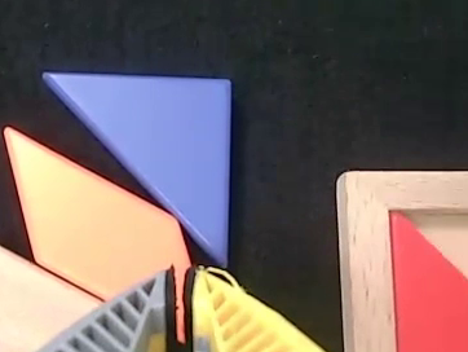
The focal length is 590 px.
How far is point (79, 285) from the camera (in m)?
0.139
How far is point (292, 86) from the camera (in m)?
0.158
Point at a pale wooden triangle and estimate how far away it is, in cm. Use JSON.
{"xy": [31, 306], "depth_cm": 13.8}
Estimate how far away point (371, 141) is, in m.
0.156
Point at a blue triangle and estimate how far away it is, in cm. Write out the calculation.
Pixel: (164, 126)
Edge pixels: (132, 171), (227, 80)
Size in the image = √((227 - 132)² + (171 - 80)²) = 132 px
Physical size ≈ 3.3 cm
Depth = focal length · physical size / size in the image = 590 · 3.3 / 132 = 14.8 cm
